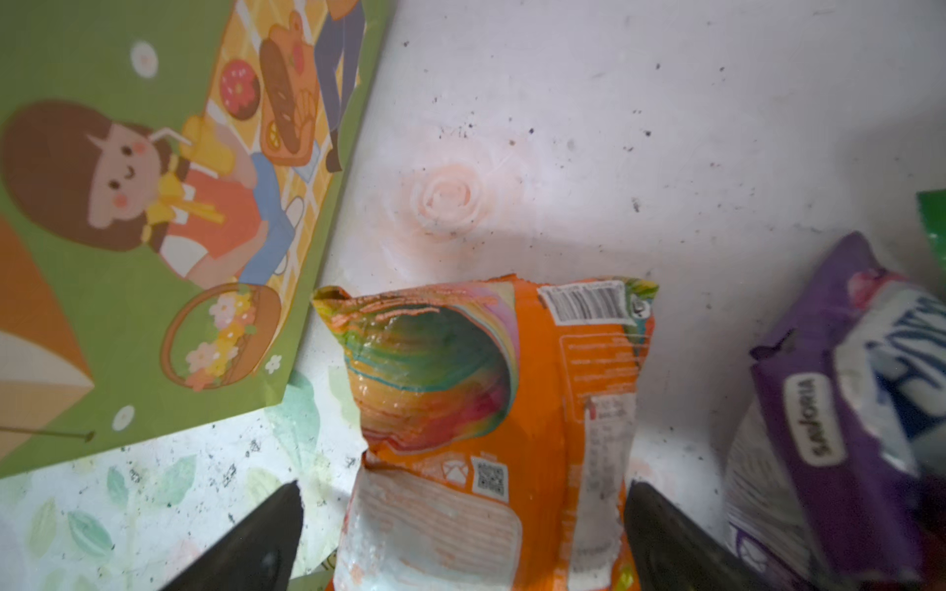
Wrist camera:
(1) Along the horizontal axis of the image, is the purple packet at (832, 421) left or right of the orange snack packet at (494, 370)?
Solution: Right
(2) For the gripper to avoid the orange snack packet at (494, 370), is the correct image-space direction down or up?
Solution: Down
